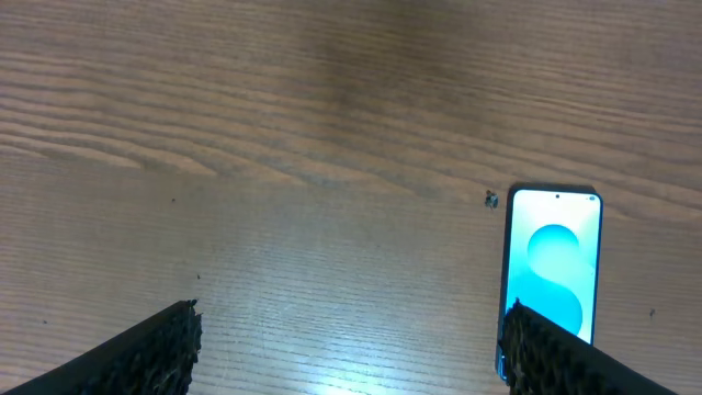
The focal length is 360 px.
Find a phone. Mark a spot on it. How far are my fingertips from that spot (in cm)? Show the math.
Where the fingertips would meet: pixel (350, 324), depth ≈ 9.5 cm
Phone: pixel (554, 210), depth ≈ 28.3 cm
Ahead = object depth − fingertip depth = 28.3 − 9.5 = 18.8 cm
Right of the fingertips ≈ 16.2 cm
Down from the fingertips ≈ -2.4 cm
Total distance = √(ahead² + right² + down²) = √(18.8² + 16.2² + (-2.4)²) = 24.9 cm
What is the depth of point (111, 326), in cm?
28.3
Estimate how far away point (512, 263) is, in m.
0.284
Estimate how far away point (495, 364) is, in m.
0.292
